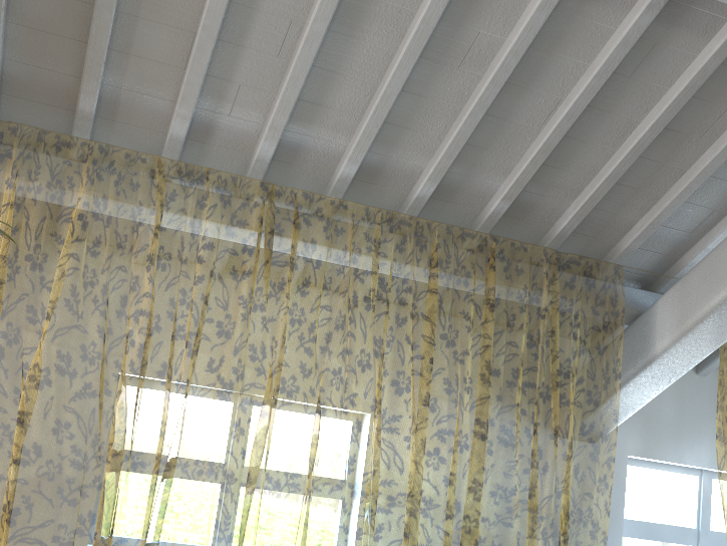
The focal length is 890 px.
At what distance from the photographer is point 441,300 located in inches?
413

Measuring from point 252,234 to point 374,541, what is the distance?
3608mm

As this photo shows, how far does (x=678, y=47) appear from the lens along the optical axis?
4023mm

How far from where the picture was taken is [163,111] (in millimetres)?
4166

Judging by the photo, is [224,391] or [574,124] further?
[224,391]

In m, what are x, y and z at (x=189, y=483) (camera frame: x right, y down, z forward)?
(-1.85, 2.22, 9.29)

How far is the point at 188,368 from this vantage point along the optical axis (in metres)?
9.72

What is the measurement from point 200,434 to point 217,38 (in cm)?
655

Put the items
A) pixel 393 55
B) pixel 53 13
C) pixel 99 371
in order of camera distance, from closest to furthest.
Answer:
pixel 53 13, pixel 393 55, pixel 99 371

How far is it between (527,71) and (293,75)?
3.49 feet

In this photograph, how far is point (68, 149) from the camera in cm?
1027

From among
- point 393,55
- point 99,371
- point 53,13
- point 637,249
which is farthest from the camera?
point 99,371

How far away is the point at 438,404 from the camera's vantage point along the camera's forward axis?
10.1 m

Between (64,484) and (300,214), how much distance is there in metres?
3.92

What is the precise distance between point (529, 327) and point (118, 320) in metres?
4.81

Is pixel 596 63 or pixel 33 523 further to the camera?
pixel 33 523

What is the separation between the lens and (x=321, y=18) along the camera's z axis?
3.73 meters

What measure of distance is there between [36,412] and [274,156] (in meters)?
6.29

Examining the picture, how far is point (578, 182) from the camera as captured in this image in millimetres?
4675

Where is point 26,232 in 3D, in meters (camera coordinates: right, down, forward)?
(-3.88, -0.47, 10.13)

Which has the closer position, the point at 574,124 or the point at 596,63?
the point at 596,63

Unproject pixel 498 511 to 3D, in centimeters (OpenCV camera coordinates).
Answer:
(149, 263, 980)

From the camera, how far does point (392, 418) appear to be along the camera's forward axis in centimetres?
993
